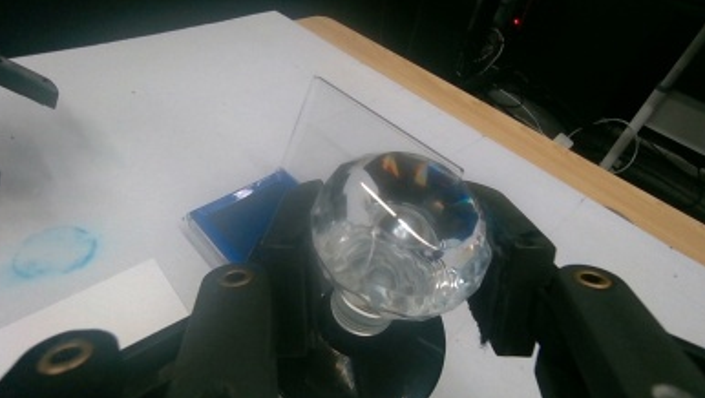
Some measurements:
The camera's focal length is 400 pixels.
How far is pixel 572,132 from where the picture was taken?
Answer: 66.1 inches or so.
Give me the direct distance from pixel 572,132 to the stamp at 399,234.
Answer: Roughly 73.7 inches in a straight line.
So which is further, pixel 236,146 or the stamp at 399,234?
Answer: Pixel 236,146 is farther.
How far does pixel 147,145 sit from pixel 214,64?
Answer: Approximately 6.5 inches.
Is it pixel 214,64 or pixel 189,108 that's farther from the camera?
Answer: Looks like pixel 214,64.
Could you check if pixel 654,97 is closer to the camera than 20 inches? True or false?
Answer: false
What's the range from the camera to pixel 147,145?
Answer: Approximately 14.2 inches.
